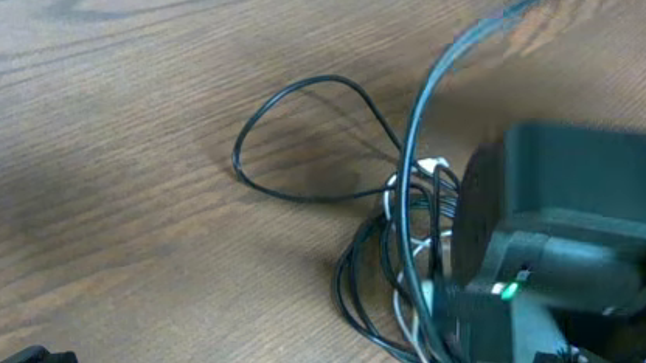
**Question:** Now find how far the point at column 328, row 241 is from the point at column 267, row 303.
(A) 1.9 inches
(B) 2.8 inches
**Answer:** B

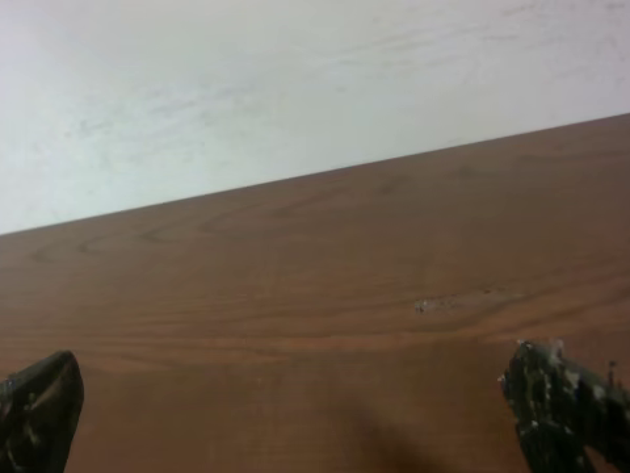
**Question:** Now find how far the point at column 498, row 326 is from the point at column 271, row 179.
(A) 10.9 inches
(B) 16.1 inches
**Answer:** B

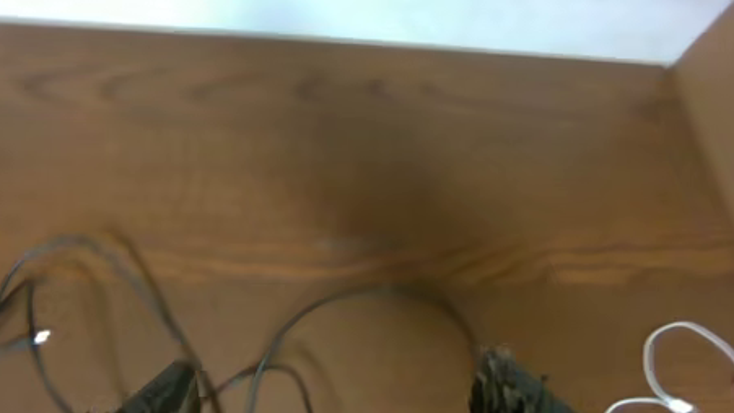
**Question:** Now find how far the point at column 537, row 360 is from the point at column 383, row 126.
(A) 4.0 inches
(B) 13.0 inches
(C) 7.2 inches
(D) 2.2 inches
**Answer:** B

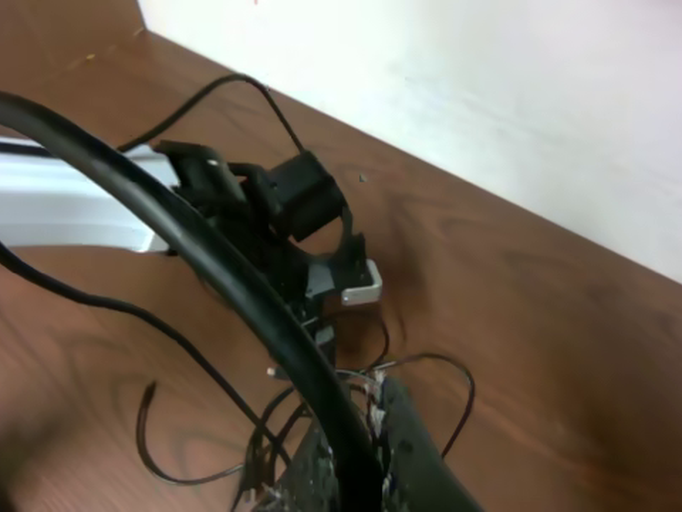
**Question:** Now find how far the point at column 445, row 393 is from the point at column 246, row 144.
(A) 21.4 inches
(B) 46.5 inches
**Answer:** A

